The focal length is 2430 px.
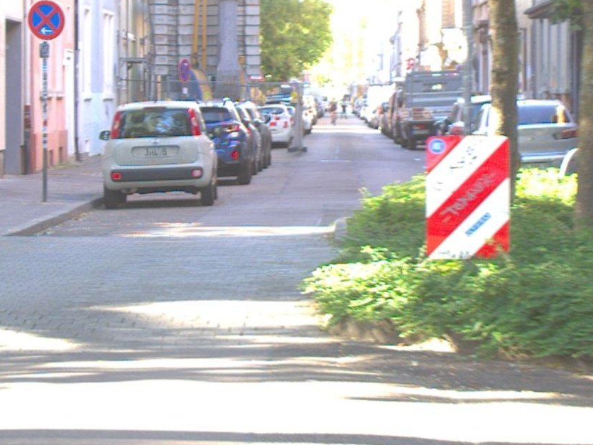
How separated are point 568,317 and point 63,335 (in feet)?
11.6

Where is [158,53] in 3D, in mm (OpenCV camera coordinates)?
(-4108, -5011, 72612)

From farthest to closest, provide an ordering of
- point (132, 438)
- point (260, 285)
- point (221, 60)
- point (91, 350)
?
point (221, 60) → point (260, 285) → point (91, 350) → point (132, 438)

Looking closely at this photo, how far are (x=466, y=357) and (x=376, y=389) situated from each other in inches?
65.4

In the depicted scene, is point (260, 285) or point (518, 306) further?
point (260, 285)

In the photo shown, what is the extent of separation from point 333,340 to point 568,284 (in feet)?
5.42

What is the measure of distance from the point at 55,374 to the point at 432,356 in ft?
7.42

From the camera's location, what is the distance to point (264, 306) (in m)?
16.9

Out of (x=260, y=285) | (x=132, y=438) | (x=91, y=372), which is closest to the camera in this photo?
(x=132, y=438)

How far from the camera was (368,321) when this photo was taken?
1496 centimetres

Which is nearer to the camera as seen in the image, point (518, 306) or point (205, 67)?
point (518, 306)

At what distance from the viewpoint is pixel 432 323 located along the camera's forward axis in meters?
14.7

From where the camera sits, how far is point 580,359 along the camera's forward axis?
1369 centimetres

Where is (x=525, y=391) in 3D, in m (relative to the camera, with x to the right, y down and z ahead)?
(1.23, 0.90, 13.15)

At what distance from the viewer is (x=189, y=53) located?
226ft

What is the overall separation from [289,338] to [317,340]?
7.4 inches

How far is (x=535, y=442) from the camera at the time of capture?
11186 millimetres

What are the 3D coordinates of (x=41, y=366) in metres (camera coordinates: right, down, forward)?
(-1.54, 0.87, 14.68)

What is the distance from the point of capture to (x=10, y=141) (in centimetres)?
4194

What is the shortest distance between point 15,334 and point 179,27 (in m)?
53.4

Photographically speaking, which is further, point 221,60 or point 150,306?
point 221,60

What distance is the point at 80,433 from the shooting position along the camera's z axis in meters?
11.5

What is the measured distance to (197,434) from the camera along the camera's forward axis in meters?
11.3
